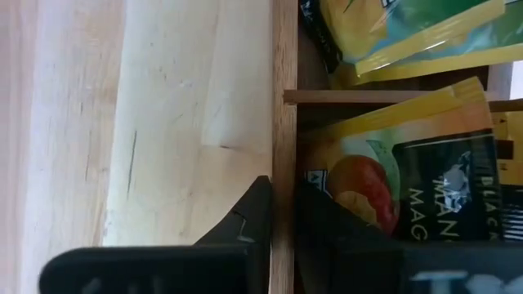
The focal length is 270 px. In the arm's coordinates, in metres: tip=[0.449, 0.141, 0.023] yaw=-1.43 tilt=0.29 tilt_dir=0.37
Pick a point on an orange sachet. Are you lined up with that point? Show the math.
Orange sachet: at (383, 171)
Going straight down, the gripper lands at: (283, 178)
Error right in the picture: about 0.025 m
Error up in the picture: about 0.015 m
Picture right, in the arm's axes = (cos(yaw), sin(yaw)) = (cos(-1.43), sin(-1.43)) = (0.140, -0.990)
Picture up, in the arm's axes = (-sin(yaw), cos(yaw)) = (0.990, 0.140)
Move = error right * picture right + error up * picture up = 0.025 * (0.140, -0.990) + 0.015 * (0.990, 0.140) = (0.018, -0.023) m
New position = tip + move = (0.449, 0.141) + (0.018, -0.023) = (0.467, 0.118) m
Distance to move = sqrt(0.018^2 + (-0.023)^2) = 0.029 m
Lined up (within 0.02 m)? 0.029 >= 0.02, so no
